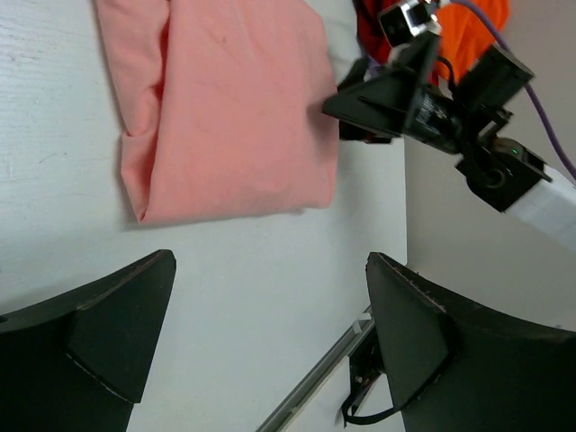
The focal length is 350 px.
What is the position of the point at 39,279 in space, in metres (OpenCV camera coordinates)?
(-0.139, 0.035, 0.201)

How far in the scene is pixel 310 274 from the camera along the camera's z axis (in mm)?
457

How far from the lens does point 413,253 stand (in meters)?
0.820

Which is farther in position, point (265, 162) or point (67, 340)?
point (265, 162)

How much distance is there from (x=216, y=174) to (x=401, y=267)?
0.604 feet

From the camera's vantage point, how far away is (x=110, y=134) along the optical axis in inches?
9.08

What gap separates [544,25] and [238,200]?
68.3 centimetres

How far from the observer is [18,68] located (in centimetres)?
18.7

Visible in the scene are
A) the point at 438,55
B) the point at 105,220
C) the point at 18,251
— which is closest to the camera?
the point at 18,251

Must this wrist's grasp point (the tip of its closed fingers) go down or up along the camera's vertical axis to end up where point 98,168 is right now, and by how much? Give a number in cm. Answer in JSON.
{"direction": "up", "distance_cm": 4.9}

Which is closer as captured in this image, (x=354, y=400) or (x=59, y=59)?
(x=59, y=59)

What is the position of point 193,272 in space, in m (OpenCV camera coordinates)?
(-0.074, 0.044, 0.296)

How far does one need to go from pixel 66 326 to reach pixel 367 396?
2.148 ft

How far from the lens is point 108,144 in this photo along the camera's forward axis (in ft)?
0.754

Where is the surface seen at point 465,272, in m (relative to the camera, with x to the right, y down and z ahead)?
(0.400, 0.115, 0.761)

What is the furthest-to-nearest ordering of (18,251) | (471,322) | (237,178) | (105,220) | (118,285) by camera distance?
(237,178) > (105,220) > (18,251) > (118,285) > (471,322)

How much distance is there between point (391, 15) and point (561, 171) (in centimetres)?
47.8

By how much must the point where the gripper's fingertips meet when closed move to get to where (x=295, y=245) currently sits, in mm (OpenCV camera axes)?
(23, 14, 274)

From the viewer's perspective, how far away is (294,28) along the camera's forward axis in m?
0.352

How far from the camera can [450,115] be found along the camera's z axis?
381 millimetres

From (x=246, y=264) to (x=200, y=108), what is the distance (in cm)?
15.8

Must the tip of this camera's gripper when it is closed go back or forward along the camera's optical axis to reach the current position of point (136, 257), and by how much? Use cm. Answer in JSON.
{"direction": "forward", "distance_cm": 10.2}

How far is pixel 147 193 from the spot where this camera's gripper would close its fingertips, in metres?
0.126

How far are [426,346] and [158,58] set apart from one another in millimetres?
238

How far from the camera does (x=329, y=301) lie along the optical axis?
50.6cm

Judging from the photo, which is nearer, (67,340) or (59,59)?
(67,340)

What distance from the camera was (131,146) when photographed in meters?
0.232
